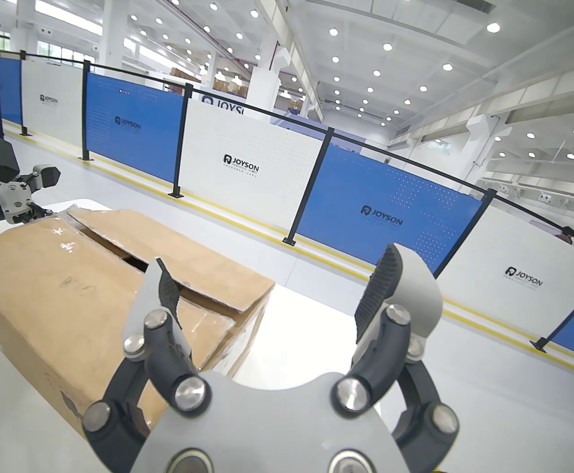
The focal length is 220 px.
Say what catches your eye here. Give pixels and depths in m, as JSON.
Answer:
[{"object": "box", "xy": [65, 286], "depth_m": 0.216}]

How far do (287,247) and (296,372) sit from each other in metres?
1.82

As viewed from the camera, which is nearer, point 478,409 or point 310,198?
point 478,409

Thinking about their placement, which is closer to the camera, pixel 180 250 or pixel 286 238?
pixel 180 250

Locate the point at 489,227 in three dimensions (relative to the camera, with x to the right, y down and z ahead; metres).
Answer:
(1.778, -0.069, 1.910)

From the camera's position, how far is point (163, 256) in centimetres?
30.8

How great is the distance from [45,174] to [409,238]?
238.3 cm

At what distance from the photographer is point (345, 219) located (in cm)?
221.7

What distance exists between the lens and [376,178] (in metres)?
2.03

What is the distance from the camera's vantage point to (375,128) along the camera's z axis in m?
7.70

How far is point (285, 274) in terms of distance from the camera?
1768mm

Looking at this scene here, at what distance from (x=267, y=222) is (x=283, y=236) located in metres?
0.25

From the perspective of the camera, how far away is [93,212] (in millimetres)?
345

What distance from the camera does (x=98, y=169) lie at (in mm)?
2418

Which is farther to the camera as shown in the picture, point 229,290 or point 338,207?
point 338,207

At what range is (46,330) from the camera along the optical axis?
176 millimetres

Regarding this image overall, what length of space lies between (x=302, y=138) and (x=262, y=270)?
4.214 feet

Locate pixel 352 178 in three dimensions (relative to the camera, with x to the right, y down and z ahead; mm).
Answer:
(600, -513, 2077)
